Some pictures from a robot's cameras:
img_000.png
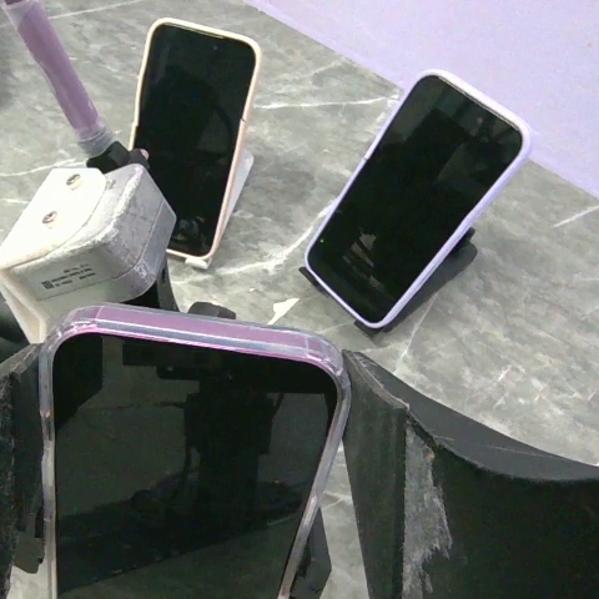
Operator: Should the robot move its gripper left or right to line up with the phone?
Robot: right
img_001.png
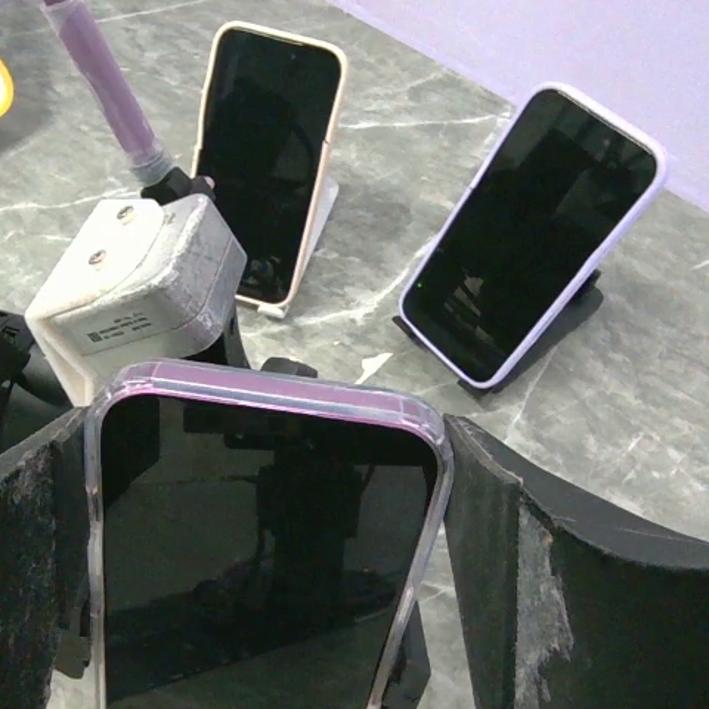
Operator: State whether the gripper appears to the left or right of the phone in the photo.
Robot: left
